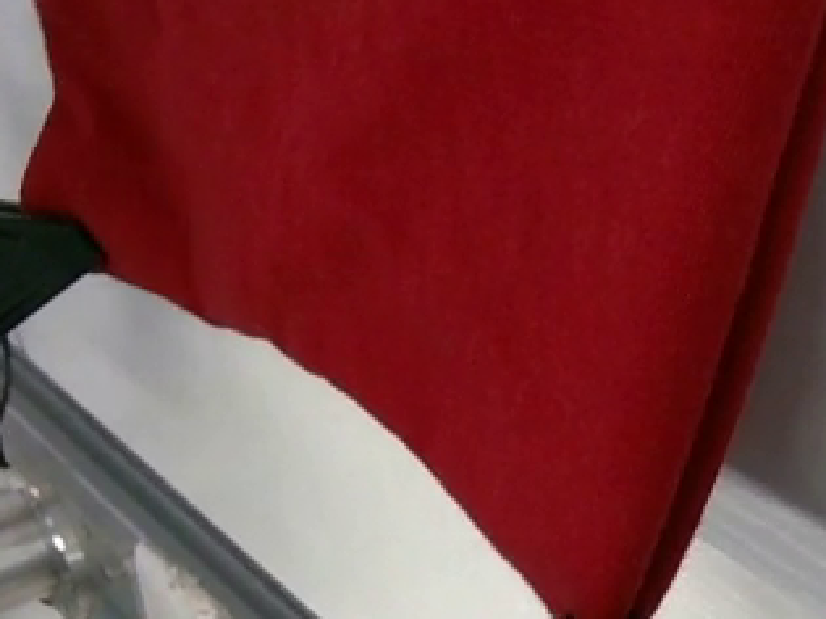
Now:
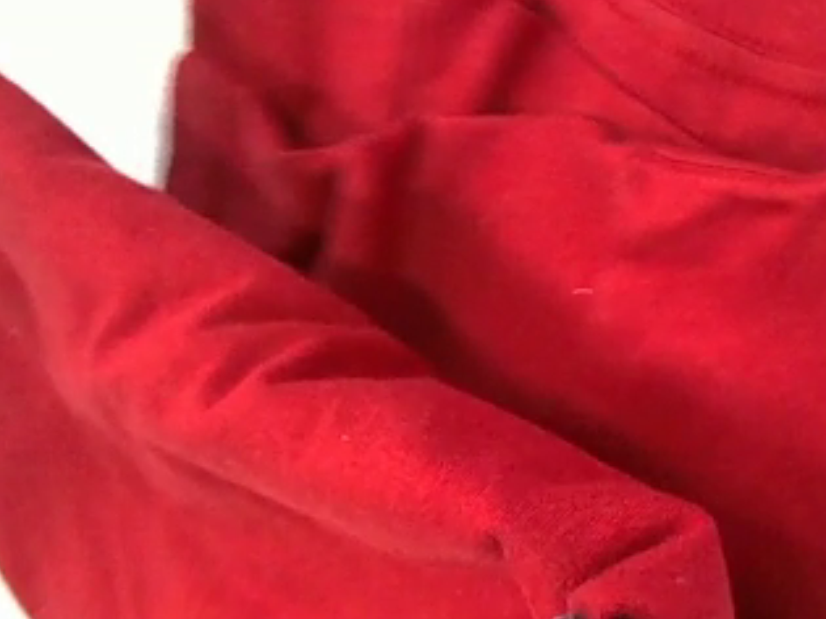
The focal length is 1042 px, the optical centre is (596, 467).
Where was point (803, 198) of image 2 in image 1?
out of view
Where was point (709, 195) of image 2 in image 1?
out of view
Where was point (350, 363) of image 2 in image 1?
out of view
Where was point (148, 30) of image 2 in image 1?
out of view
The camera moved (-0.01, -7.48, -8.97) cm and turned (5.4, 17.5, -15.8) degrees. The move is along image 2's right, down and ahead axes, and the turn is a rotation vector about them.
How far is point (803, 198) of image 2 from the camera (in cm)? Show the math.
Match in image 1: out of view, so can't triangulate
Depth by eye ≈ 18.2 cm
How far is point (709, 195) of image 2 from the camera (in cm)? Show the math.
Match in image 1: out of view, so can't triangulate
Depth by eye ≈ 19.1 cm
